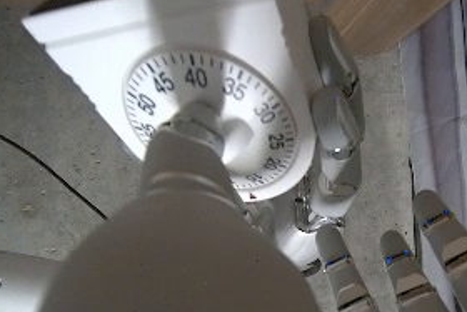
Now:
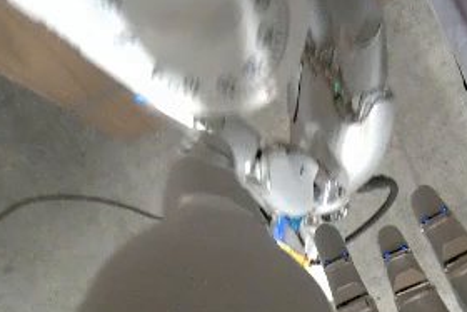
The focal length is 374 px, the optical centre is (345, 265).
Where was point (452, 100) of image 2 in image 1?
[396, 170]
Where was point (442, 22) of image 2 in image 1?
[408, 102]
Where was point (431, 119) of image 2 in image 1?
[373, 176]
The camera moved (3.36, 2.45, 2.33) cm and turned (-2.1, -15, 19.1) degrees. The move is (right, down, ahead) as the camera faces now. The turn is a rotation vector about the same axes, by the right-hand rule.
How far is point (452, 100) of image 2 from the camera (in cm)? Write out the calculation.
Same point in image 1: (396, 170)
Lens distortion: small, but non-square pixels can throw off triangulation
Estimated depth ≈ 93.3 cm
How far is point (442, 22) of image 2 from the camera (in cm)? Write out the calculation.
Same point in image 1: (408, 102)
Lens distortion: small, but non-square pixels can throw off triangulation
Estimated depth ≈ 81.5 cm
